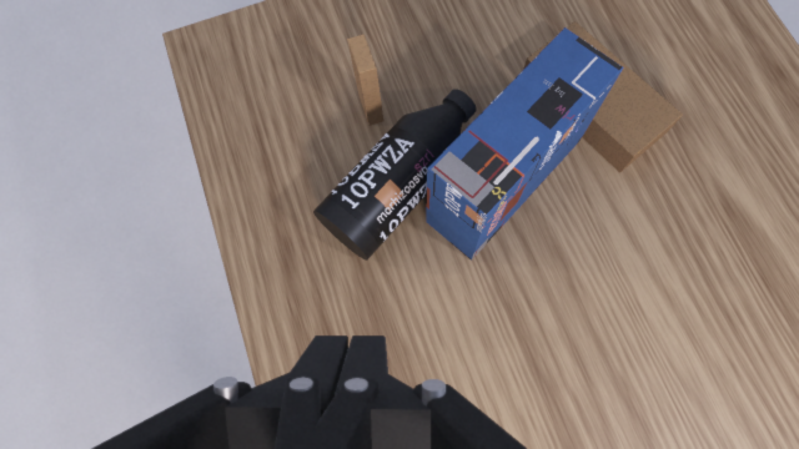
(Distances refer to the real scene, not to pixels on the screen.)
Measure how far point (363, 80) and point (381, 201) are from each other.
11 cm
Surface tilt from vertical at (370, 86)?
0 degrees
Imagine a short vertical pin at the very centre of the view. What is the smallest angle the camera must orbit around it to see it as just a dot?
18 degrees
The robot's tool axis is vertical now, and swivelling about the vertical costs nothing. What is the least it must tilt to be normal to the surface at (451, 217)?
90 degrees
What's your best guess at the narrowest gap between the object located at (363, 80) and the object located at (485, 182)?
10 cm
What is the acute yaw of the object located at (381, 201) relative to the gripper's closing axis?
50 degrees
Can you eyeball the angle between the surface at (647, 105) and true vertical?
90 degrees
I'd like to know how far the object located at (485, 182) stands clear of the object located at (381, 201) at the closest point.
1 cm
